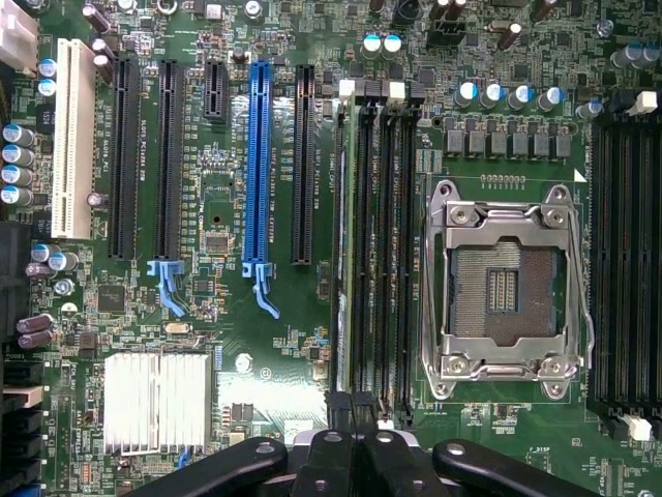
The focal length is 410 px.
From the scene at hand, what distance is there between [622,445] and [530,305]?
0.280 feet

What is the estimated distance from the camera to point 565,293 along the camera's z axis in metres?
0.197

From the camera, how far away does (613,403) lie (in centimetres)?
19.3

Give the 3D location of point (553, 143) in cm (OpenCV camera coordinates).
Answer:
(10.8, -5.3, 19.5)

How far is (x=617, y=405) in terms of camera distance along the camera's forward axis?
0.191 meters

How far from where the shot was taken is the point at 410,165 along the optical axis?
0.194 meters

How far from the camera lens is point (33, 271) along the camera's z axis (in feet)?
0.581

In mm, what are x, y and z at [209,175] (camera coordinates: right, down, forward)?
(-57, -37, 193)

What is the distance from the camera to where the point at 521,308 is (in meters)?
0.195

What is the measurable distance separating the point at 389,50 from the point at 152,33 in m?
0.113

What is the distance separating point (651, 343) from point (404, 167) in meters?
0.150

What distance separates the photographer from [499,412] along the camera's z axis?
0.197 m

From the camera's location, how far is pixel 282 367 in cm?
19.3

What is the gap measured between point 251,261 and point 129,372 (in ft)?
0.242

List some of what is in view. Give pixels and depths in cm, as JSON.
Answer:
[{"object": "ram", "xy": [350, 238], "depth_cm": 18.8}, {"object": "CPU socket", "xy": [507, 289], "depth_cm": 19.5}, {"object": "motherboard", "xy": [228, 373], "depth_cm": 19.2}]
